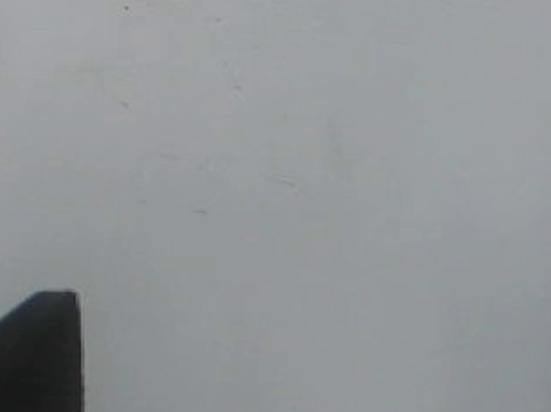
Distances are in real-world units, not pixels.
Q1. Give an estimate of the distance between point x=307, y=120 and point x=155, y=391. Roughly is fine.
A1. 16 cm

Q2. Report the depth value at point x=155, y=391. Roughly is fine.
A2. 38 cm

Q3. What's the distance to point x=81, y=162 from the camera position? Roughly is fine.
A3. 45 cm

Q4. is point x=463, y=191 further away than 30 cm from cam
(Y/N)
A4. Y

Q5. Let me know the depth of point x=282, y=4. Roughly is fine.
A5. 51 cm

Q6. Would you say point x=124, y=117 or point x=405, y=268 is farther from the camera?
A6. Point x=124, y=117

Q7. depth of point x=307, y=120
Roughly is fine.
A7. 46 cm

